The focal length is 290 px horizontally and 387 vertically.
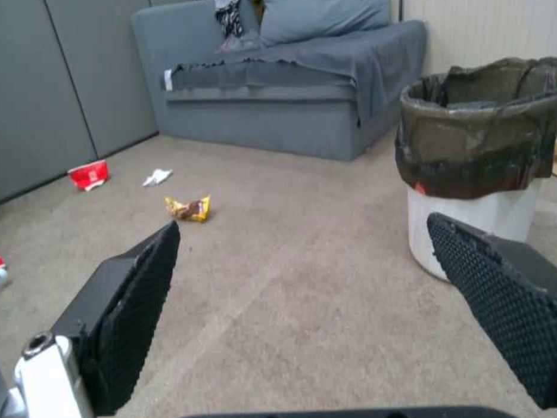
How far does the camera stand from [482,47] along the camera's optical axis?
137.6cm

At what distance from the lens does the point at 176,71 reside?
1.53 metres

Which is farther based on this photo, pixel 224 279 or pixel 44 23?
pixel 44 23

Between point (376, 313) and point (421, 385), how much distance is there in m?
0.12

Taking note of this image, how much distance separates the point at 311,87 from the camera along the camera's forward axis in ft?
3.42

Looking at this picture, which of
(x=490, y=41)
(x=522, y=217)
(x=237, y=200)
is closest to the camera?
(x=522, y=217)

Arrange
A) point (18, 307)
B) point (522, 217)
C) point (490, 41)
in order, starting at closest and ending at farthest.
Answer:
point (522, 217) < point (18, 307) < point (490, 41)

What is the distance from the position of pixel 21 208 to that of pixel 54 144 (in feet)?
1.22

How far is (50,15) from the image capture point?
56.06 inches

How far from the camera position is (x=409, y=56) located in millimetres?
1258

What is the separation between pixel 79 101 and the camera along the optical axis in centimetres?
155.7

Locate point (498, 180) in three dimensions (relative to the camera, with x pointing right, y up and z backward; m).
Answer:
(0.346, 0.033, -0.458)

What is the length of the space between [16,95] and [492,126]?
6.008ft

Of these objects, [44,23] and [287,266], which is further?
[44,23]

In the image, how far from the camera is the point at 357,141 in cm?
106.0

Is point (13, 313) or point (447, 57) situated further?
point (447, 57)

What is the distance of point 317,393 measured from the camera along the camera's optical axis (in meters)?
0.41

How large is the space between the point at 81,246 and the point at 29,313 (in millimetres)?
242

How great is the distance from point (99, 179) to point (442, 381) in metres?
1.44

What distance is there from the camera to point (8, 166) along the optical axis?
136.7 centimetres

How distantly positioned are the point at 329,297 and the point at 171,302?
12.87 inches

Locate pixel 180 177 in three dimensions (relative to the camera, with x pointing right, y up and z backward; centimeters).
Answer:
(-40.7, 9.8, -121.7)

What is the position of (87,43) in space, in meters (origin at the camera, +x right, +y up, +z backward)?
(-1.027, 0.667, -1.562)
